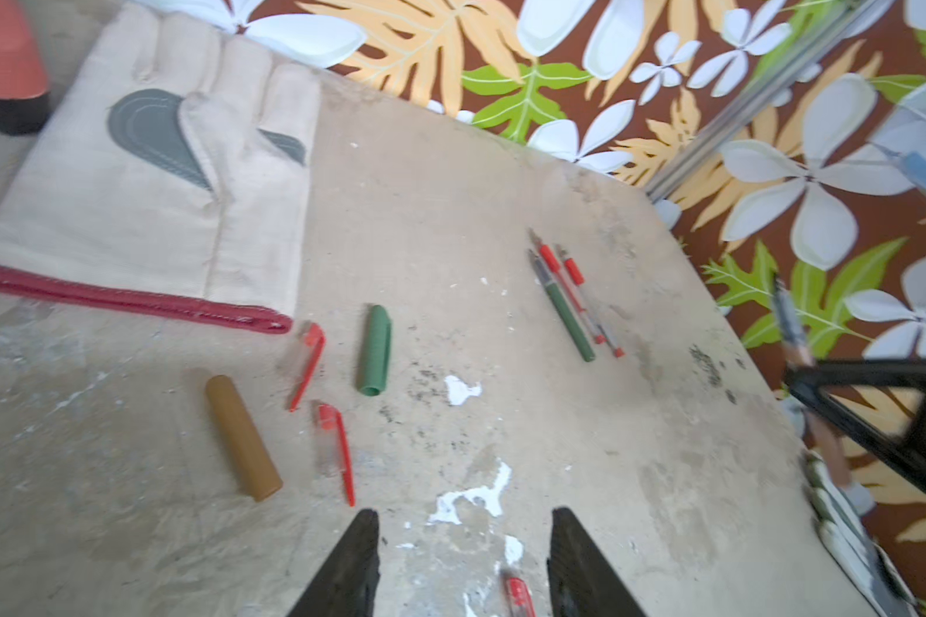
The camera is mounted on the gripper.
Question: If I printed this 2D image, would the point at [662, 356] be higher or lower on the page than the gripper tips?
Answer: Higher.

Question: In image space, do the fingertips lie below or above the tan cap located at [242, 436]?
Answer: Below.

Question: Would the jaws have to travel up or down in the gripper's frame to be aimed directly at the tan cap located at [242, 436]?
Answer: down

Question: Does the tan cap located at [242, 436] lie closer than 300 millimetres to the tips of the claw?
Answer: Yes.

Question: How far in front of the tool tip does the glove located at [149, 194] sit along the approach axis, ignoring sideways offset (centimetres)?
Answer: 16.2

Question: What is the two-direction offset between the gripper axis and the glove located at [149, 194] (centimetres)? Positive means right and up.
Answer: [-17.6, 4.3]

